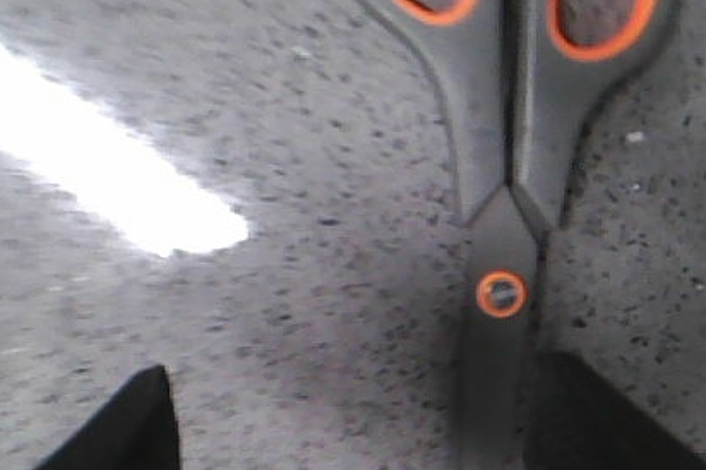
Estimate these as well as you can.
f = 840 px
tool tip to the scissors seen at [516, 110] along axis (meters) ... 0.085
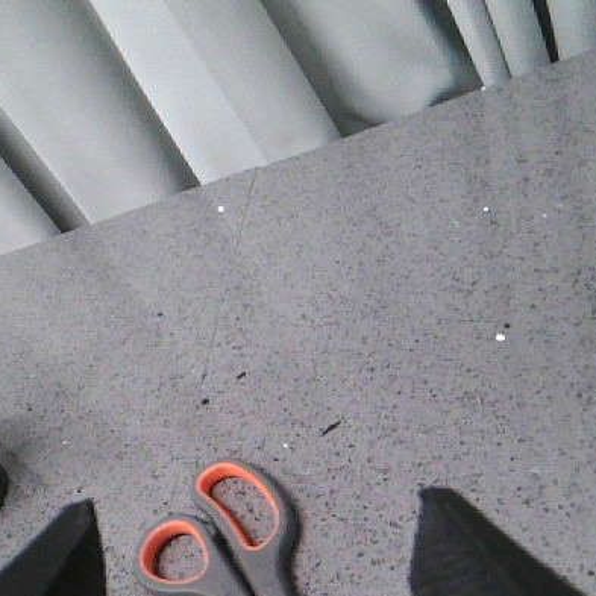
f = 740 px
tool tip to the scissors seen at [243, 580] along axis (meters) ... 0.174
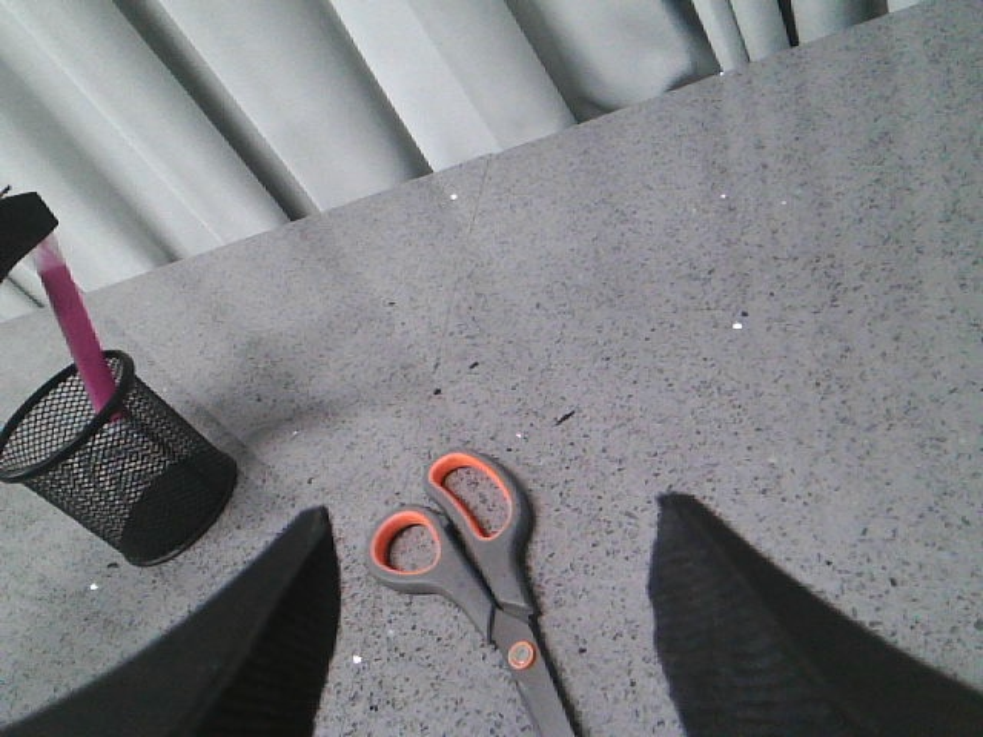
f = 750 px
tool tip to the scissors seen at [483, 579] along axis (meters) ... 0.171
